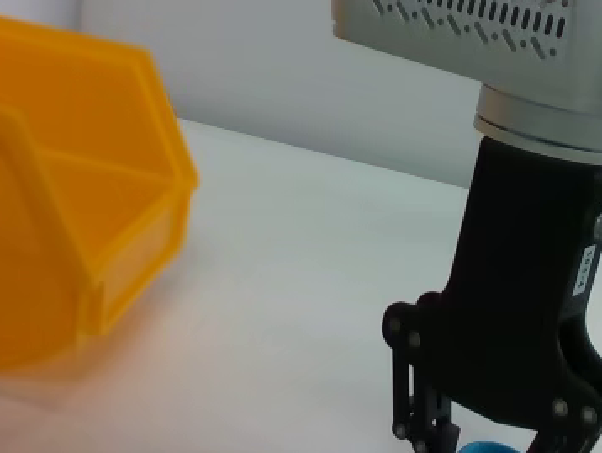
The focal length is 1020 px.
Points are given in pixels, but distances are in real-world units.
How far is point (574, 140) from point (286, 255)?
335mm

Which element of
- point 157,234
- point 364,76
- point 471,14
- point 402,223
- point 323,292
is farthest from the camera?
point 364,76

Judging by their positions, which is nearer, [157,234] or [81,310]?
[81,310]

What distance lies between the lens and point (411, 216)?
707mm

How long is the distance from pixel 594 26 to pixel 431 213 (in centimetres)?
45.6

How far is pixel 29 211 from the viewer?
395mm

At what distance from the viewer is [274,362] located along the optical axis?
1.609 ft

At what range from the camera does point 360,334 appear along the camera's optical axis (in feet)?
1.75

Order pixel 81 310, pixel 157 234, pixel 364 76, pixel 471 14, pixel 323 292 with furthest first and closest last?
pixel 364 76 > pixel 323 292 > pixel 157 234 > pixel 81 310 > pixel 471 14

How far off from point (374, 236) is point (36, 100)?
24.2 centimetres

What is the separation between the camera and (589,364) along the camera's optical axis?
327mm

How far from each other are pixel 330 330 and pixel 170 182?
0.364 ft

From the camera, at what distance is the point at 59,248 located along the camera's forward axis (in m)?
0.40

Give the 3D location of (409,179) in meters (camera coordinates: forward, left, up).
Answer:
(0.787, -0.084, 0.036)

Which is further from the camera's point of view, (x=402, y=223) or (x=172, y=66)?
(x=172, y=66)

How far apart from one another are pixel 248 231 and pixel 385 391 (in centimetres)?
18.5

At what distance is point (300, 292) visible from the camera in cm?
56.6

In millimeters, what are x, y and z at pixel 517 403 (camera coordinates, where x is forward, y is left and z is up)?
(327, -69, -57)

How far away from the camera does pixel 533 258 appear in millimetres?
309

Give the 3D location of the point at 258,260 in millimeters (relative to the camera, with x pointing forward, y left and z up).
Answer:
(597, 25, -20)

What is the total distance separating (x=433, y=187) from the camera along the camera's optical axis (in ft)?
2.54

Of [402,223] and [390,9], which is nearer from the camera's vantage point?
[390,9]

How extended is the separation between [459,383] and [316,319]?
0.21 metres
